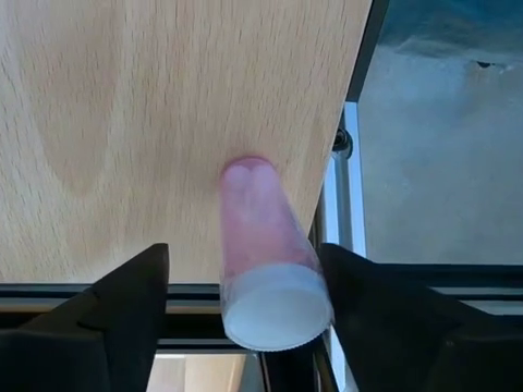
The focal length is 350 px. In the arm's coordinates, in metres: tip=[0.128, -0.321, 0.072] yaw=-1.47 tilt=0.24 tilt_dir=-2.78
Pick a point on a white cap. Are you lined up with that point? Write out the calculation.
White cap: pixel (278, 308)
Spot straight below the gripper: (242, 261)
Error right in the picture ~ 0.004 m
Error up in the picture ~ 0.012 m (as if seen from straight overhead; perspective puts the point's pixel below the landing spot)
Picture right, in the arm's axes = (cos(yaw), sin(yaw)) = (cos(-1.47), sin(-1.47)) = (0.101, -0.995)
Picture up, in the arm's axes = (-sin(yaw), cos(yaw)) = (0.995, 0.101)
Move = error right * picture right + error up * picture up = 0.004 * (0.101, -0.995) + 0.012 * (0.995, 0.101) = (0.012, -0.003) m
Goal = tip + move = (0.128, -0.321) + (0.012, -0.003) = (0.140, -0.324) m
Length of the move = sqrt(0.012**2 + (-0.003)**2) = 0.012 m
Lined up (within 0.02 m)? 0.012 < 0.02, so yes
